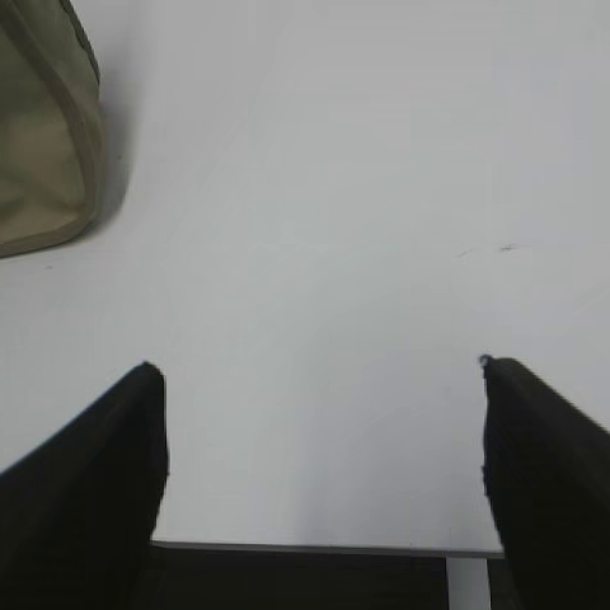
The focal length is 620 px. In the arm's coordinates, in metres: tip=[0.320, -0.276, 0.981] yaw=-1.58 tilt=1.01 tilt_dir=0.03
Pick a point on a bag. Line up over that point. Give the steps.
Bag: at (12, 76)
Going straight down, the gripper lands at: (344, 578)
Gap right in the image ~ -0.172 m
Gap up in the image ~ 0.239 m
Image right, in the arm's axes = (cos(yaw), sin(yaw)) = (cos(-1.58), sin(-1.58)) = (-0.009, -1.000)
Image up, in the arm's axes = (-sin(yaw), cos(yaw)) = (1.000, -0.009)
Move = gap right * image right + gap up * image up = -0.172 * (-0.009, -1.000) + 0.239 * (1.000, -0.009) = (0.241, 0.170) m
Goal = tip + move = (0.320, -0.276) + (0.241, 0.170) = (0.561, -0.106) m
Distance to move = sqrt(0.241**2 + 0.170**2) = 0.295 m
Lined up before the move (within 0.02 m)? 0.295 >= 0.02, so no
